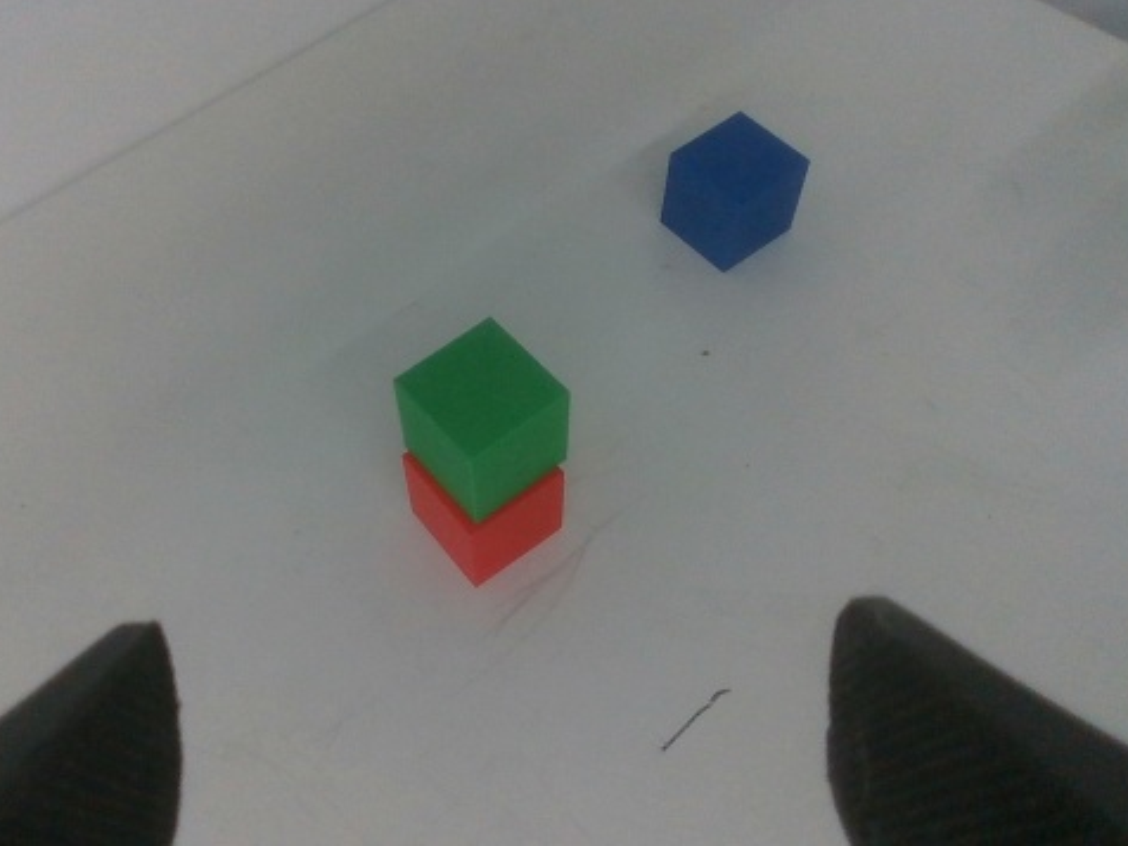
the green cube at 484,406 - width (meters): 0.06
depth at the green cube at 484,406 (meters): 0.40
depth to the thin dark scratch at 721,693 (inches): 18
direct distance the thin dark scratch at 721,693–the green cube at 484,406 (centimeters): 16
